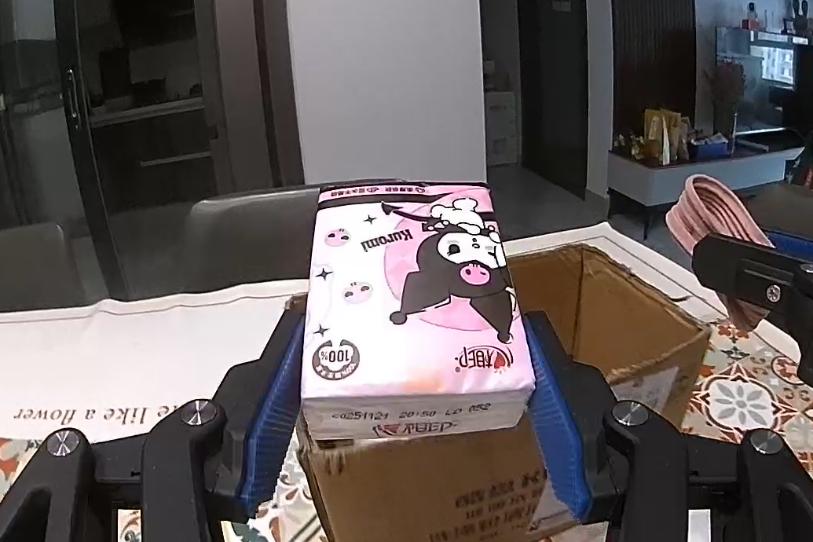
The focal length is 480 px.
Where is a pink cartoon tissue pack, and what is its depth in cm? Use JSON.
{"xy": [411, 294], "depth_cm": 10.9}
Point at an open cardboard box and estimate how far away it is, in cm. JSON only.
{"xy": [624, 333], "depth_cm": 31.9}
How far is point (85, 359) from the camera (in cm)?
46.6
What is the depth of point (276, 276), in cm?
68.0
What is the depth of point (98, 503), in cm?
5.8
